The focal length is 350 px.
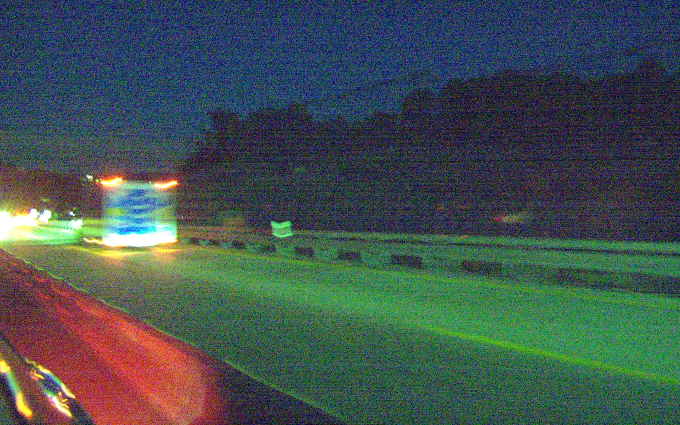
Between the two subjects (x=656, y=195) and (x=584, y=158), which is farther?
(x=584, y=158)

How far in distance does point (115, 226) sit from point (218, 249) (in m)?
3.96

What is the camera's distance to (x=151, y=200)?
43.9 ft

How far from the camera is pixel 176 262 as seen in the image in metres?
11.5

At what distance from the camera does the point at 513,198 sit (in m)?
49.9

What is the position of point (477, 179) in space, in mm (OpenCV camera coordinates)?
(26528, -5733, 65419)

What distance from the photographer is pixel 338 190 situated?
71.1 m

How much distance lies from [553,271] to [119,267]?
11.6 metres

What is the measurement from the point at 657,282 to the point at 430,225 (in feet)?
168

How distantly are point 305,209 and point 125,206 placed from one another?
213 feet

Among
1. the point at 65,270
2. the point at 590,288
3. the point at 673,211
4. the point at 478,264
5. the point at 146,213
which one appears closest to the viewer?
the point at 590,288

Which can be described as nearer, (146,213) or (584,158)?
(146,213)

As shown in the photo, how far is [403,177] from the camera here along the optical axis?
7191cm

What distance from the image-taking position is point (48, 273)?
9552mm

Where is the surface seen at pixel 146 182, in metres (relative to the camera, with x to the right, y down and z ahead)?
(-7.04, -1.03, 13.20)

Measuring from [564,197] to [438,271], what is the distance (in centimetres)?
5182

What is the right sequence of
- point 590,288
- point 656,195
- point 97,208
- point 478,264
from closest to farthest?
1. point 590,288
2. point 478,264
3. point 97,208
4. point 656,195

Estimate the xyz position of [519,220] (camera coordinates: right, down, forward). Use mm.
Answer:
(25474, 1284, 48812)

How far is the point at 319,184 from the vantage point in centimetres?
7501

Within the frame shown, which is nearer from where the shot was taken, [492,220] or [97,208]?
[97,208]

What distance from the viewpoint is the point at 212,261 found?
12.0 metres

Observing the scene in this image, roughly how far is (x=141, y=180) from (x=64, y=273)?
461 cm

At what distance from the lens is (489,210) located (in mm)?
50913
